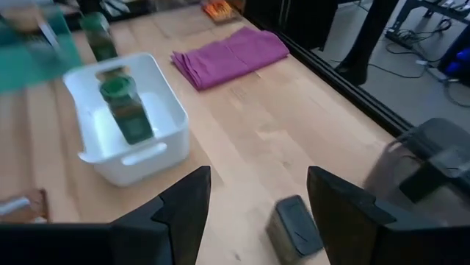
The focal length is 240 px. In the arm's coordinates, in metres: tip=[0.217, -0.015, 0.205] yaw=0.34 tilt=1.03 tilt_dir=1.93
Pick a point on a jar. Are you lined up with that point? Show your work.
Jar: at (118, 91)
Spot straight below the gripper: below the picture
Error right in the picture ~ -0.163 m
Error up in the picture ~ 0.177 m
Picture right, in the arm's axes = (cos(yaw), sin(yaw)) = (cos(0.34), sin(0.34)) = (0.943, 0.333)
Picture up, in the arm's axes = (-sin(yaw), cos(yaw)) = (-0.333, 0.943)
Move = error right * picture right + error up * picture up = -0.163 * (0.943, 0.333) + 0.177 * (-0.333, 0.943) = (-0.213, 0.113) m
Goal = tip + move = (0.217, -0.015) + (-0.213, 0.113) = (0.004, 0.098) m
Distance to move = sqrt((-0.213)**2 + 0.113**2) = 0.241 m
Lined up (within 0.02 m)? 0.241 >= 0.02, so no
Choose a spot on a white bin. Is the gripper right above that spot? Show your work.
White bin: at (125, 162)
Spot straight below the gripper: below the picture
Error right in the picture ~ -0.156 m
Error up in the picture ~ 0.105 m
Picture right, in the arm's axes = (cos(yaw), sin(yaw)) = (cos(0.34), sin(0.34)) = (0.943, 0.333)
Picture up, in the arm's axes = (-sin(yaw), cos(yaw)) = (-0.333, 0.943)
Move = error right * picture right + error up * picture up = -0.156 * (0.943, 0.333) + 0.105 * (-0.333, 0.943) = (-0.182, 0.047) m
Goal = tip + move = (0.217, -0.015) + (-0.182, 0.047) = (0.035, 0.032) m
Distance to move = sqrt((-0.182)**2 + 0.047**2) = 0.188 m
Lined up (within 0.02 m)? 0.188 >= 0.02, so no
